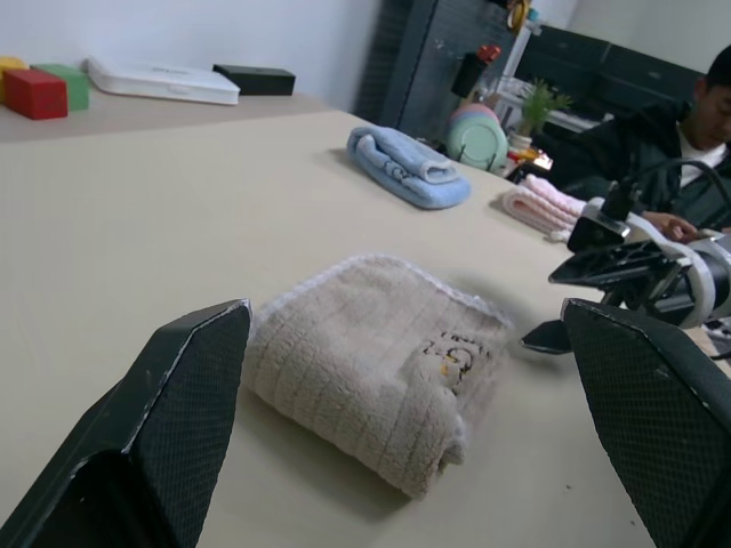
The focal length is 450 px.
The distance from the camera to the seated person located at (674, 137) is 115.4 cm.
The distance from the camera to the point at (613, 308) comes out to 8.8 cm.
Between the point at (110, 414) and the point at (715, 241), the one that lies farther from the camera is the point at (715, 241).
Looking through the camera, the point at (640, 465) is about 7.4 cm away.
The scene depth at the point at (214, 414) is 8.0 cm.
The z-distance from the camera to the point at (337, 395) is 21.1 cm.
